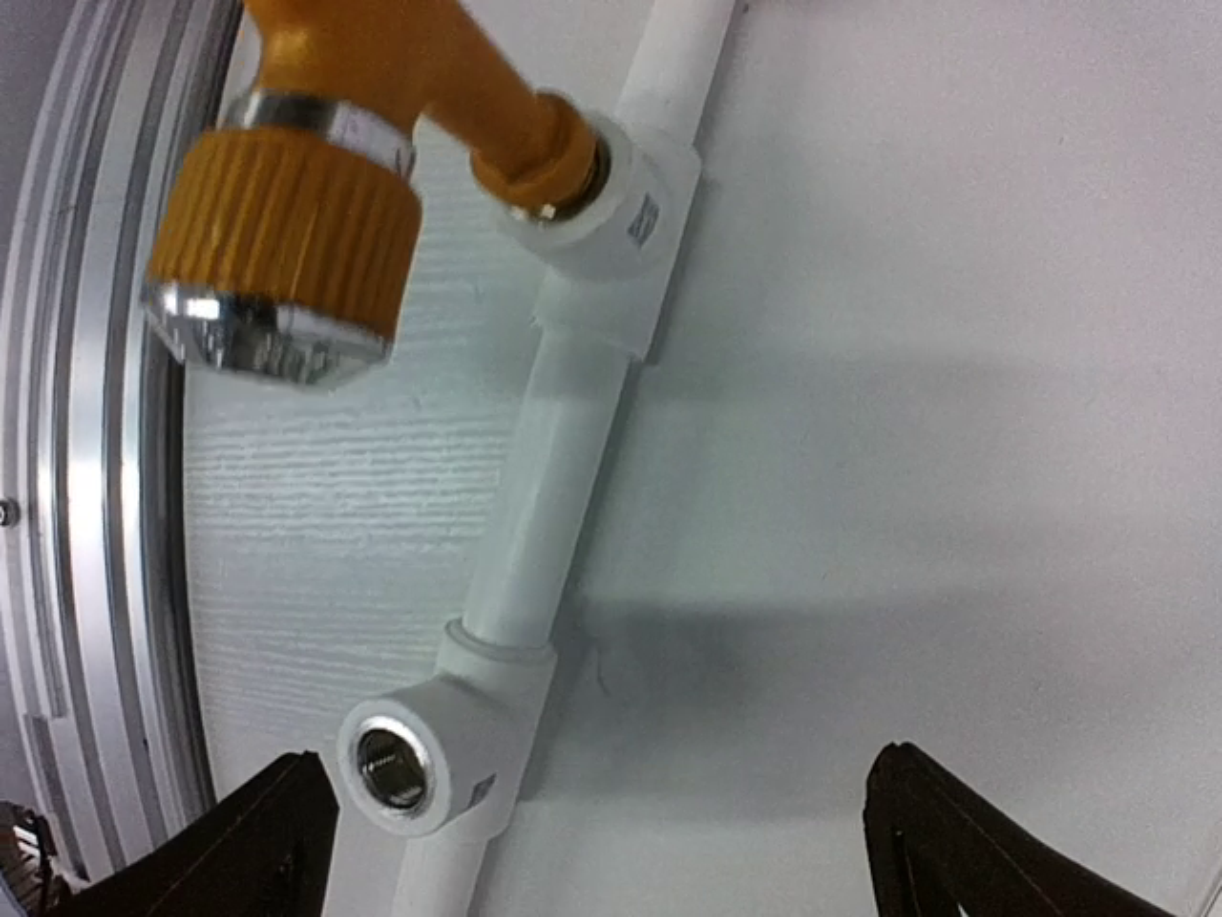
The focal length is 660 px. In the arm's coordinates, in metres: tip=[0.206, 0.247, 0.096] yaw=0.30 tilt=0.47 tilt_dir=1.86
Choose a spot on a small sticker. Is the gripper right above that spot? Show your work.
Small sticker: at (642, 228)
Spot straight below the gripper: (603, 630)
Gap right in the picture ≈ 0.009 m
Gap up in the picture ≈ 0.107 m
Picture right, in the arm's axes = (cos(yaw), sin(yaw)) = (cos(0.30), sin(0.30)) = (0.955, 0.296)
Picture up, in the arm's axes = (-sin(yaw), cos(yaw)) = (-0.296, 0.955)
Move = gap right × picture right + gap up × picture up = 0.009 × (0.955, 0.296) + 0.107 × (-0.296, 0.955) = (-0.023, 0.105) m
Goal = tip + move = (0.206, 0.247) + (-0.023, 0.105) = (0.183, 0.352) m
Length of the move = √((-0.023)² + 0.105²) = 0.107 m
Lined up (within 0.02 m)? 0.107 ≥ 0.02, so no
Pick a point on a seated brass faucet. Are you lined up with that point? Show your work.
Seated brass faucet: at (291, 228)
Spot straight below the gripper: (603, 630)
Gap right in the picture ≈ -0.036 m
Gap up in the picture ≈ 0.078 m
Picture right, in the arm's axes = (cos(yaw), sin(yaw)) = (cos(0.30), sin(0.30)) = (0.955, 0.296)
Picture up, in the arm's axes = (-sin(yaw), cos(yaw)) = (-0.296, 0.955)
Move = gap right × picture right + gap up × picture up = -0.036 × (0.955, 0.296) + 0.078 × (-0.296, 0.955) = (-0.057, 0.064) m
Goal = tip + move = (0.206, 0.247) + (-0.057, 0.064) = (0.149, 0.311) m
Length of the move = √((-0.057)² + 0.064²) = 0.086 m
Lined up (within 0.02 m)? 0.086 ≥ 0.02, so no
